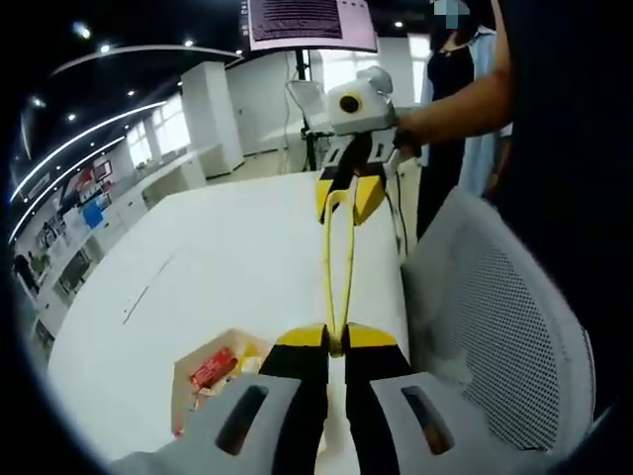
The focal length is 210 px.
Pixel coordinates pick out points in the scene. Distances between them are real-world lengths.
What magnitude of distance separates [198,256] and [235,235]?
0.381 feet

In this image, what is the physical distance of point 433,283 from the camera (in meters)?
0.26

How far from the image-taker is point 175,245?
503 mm

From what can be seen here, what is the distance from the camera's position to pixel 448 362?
172 millimetres

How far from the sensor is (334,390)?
0.20 meters

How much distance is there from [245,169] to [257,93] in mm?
1866

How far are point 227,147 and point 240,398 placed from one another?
14.906ft

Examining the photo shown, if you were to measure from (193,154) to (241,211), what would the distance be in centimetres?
314.0

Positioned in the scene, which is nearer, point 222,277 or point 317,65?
point 222,277

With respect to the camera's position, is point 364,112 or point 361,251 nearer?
point 364,112

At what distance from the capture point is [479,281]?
0.18m

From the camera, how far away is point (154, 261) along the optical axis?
0.45 metres

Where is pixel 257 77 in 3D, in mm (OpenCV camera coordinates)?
(-1598, -3518, 3462)

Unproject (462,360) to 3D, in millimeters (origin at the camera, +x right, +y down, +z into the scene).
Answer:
(140, 131, 157)

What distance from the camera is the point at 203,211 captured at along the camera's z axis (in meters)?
0.66

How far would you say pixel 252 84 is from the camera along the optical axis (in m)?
3.55

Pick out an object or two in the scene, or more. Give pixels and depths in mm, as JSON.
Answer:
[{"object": "bare forearm", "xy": [457, 109], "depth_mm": 223}]
